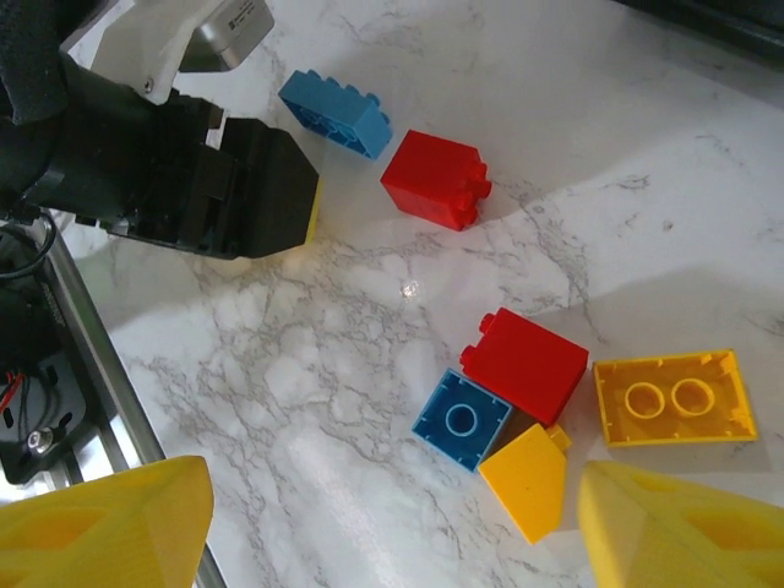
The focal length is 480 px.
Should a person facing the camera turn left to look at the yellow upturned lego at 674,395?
yes

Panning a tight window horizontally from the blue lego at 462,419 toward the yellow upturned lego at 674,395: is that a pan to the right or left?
right

